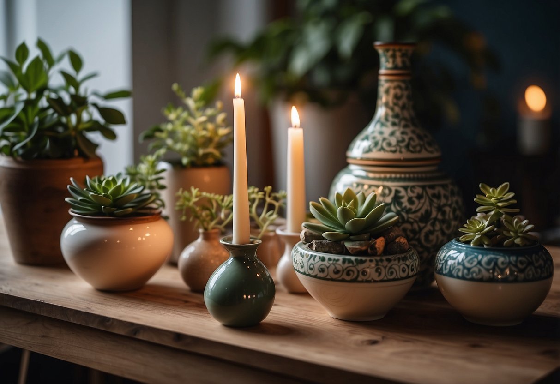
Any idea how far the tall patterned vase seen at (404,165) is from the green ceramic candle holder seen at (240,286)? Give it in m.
approx 0.306m
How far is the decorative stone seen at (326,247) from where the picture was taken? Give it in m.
Maybe 1.107m.
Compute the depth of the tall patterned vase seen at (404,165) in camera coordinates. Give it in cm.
123.5cm, roughly.
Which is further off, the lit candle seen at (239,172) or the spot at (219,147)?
The spot at (219,147).
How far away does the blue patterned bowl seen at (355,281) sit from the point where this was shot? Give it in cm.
108.2cm or so.
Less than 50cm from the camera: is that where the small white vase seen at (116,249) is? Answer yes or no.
No.
